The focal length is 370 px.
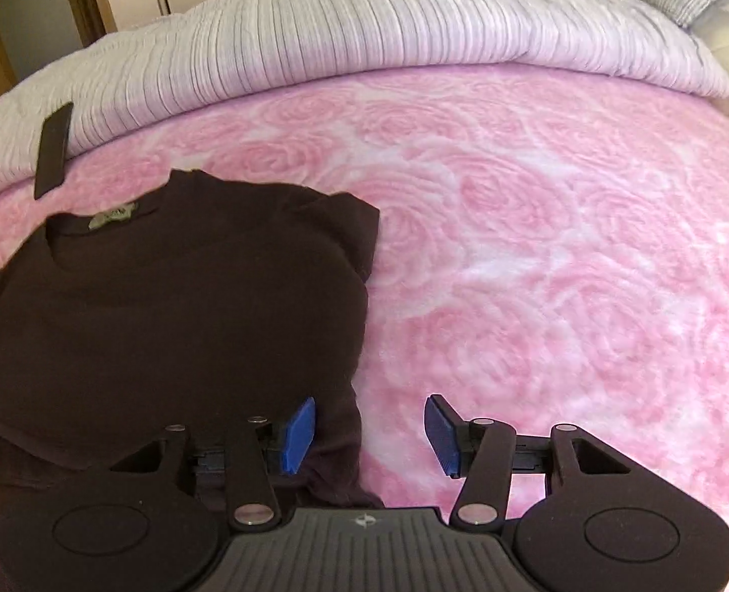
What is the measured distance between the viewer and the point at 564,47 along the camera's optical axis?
1.432 ft

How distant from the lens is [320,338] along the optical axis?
20.0 centimetres

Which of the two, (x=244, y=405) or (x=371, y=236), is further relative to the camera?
(x=371, y=236)

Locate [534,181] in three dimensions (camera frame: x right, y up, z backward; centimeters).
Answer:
(14.2, 9.8, -28.8)

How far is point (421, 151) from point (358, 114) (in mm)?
98

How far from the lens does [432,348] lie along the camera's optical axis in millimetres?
206

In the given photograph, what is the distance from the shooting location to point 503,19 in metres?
0.414

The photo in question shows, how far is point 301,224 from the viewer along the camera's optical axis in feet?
0.821

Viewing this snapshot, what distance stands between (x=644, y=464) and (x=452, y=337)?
135 mm

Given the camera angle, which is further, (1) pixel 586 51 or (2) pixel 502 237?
(1) pixel 586 51

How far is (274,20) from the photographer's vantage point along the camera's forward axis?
0.398 meters

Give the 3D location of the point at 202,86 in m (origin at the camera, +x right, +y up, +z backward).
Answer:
(-0.215, 0.284, -0.420)

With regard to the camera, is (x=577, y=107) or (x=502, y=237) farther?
(x=577, y=107)

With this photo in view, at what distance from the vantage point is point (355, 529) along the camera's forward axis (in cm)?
5.2

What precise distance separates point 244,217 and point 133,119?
0.347m

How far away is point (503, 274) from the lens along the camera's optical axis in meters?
0.233

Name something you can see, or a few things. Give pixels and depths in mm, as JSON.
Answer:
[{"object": "blanket", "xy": [572, 280], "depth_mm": 226}, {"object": "t-shirt", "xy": [168, 305], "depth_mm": 224}, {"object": "duvet", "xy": [370, 33], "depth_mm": 413}]

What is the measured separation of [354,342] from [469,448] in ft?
0.375
